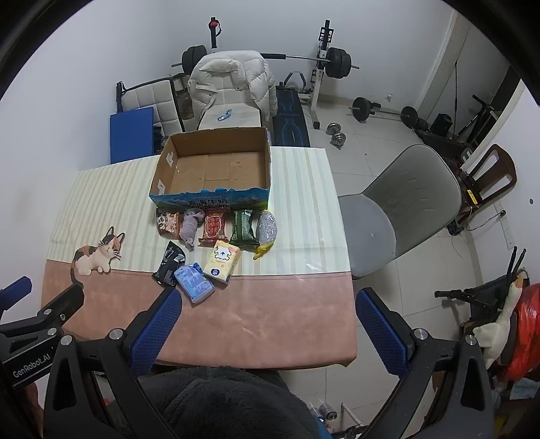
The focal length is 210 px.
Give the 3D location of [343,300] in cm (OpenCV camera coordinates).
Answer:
(17.7, 17.5, 46.2)

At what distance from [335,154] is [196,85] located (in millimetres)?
1176

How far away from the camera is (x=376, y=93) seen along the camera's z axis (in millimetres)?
1755

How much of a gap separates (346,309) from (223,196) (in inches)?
15.68

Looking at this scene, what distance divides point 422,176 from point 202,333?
2.958ft

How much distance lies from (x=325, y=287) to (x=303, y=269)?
2.71 inches

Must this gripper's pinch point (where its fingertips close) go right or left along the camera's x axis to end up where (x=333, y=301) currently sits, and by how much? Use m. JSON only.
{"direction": "right", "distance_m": 0.150}

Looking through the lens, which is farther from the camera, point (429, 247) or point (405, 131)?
point (405, 131)

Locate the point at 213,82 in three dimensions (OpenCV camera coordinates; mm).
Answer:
(-359, -929, 1061)

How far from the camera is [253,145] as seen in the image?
61.6cm

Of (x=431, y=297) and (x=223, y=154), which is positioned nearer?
(x=223, y=154)

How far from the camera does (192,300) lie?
419 mm

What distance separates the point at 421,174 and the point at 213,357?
91.5 centimetres

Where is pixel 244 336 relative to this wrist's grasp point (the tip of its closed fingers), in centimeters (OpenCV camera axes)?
(-5.7, 20.3, 28.8)

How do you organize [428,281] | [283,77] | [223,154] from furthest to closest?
1. [283,77]
2. [428,281]
3. [223,154]

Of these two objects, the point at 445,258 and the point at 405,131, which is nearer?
the point at 445,258

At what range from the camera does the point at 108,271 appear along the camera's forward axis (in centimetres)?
45.3

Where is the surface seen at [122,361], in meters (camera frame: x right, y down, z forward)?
(-0.057, 0.052, 0.053)

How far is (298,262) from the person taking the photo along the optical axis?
0.499m

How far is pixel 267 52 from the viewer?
1.409 meters

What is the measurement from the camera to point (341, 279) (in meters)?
0.484

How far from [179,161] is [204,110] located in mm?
808

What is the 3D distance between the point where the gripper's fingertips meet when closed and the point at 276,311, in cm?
35.1

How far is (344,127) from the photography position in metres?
1.751

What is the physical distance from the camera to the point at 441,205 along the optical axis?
1.911 feet

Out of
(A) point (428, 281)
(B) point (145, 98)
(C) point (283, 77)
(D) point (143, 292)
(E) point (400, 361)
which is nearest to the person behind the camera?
(E) point (400, 361)

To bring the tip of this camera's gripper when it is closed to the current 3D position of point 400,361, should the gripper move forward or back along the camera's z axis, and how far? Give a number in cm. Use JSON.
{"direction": "back", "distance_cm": 6.8}
